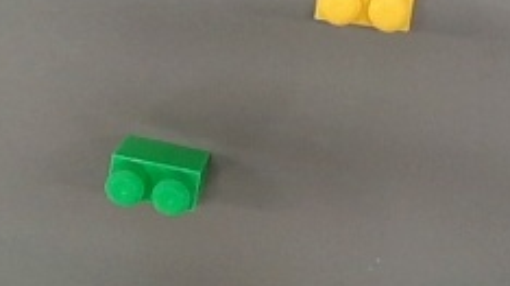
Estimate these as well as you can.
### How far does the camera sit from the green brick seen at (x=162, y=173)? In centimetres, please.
About 58.9 centimetres

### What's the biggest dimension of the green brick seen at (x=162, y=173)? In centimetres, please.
About 6.5 centimetres

